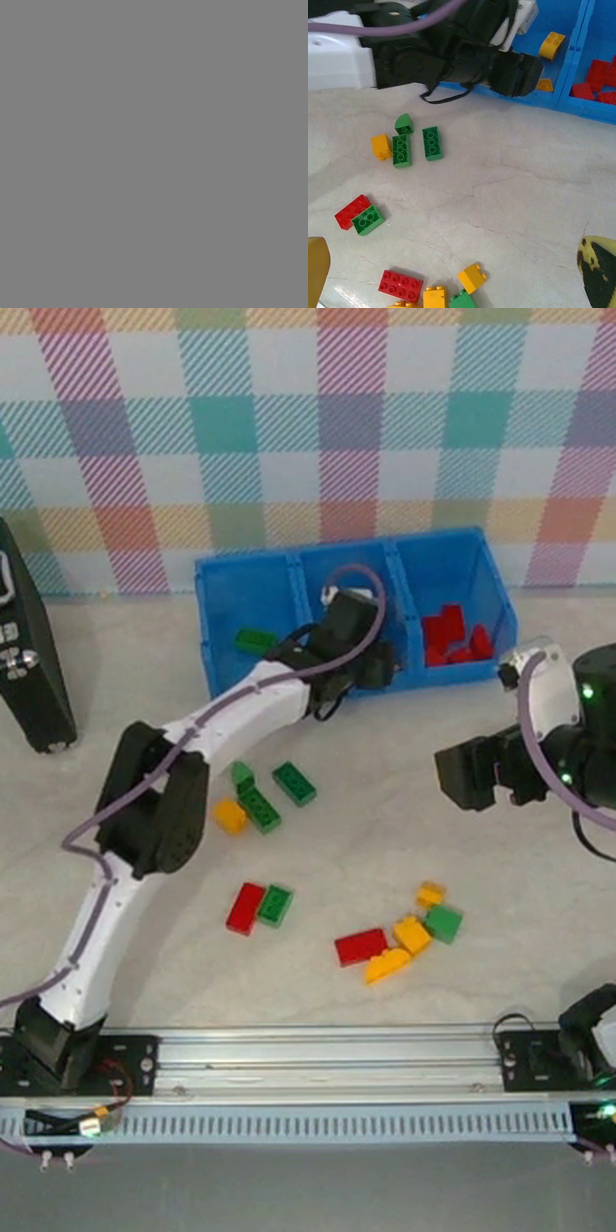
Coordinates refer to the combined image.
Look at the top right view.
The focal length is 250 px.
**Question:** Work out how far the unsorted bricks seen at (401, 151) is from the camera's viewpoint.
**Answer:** Depth: 49.6 cm.

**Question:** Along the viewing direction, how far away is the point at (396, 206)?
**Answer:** Estimated at 46.2 cm.

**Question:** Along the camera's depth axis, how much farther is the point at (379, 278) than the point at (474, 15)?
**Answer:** My estimate is 15.6 cm.

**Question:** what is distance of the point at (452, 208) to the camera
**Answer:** I'd estimate 44.9 cm.

